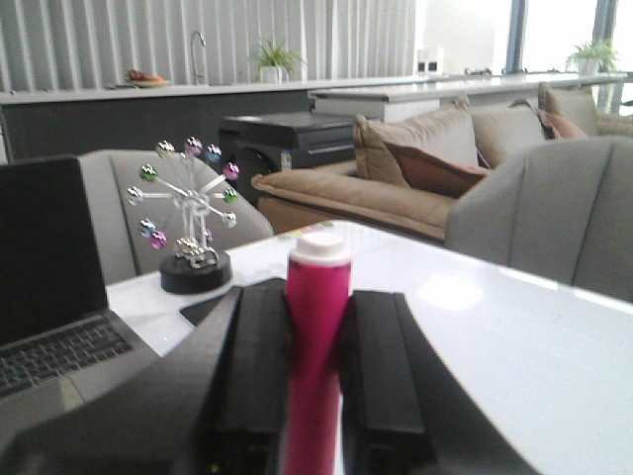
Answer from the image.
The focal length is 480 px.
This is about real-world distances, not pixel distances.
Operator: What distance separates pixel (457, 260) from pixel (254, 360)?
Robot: Approximately 746 millimetres.
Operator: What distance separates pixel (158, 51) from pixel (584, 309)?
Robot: Approximately 3649 millimetres.
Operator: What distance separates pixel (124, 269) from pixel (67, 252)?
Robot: Approximately 314 millimetres.
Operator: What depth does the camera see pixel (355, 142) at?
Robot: It's roughly 1852 millimetres from the lens.
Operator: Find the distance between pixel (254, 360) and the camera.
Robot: Roughly 86 millimetres from the viewpoint.
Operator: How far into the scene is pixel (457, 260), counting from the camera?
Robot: The camera is 792 millimetres from pixel (457, 260).
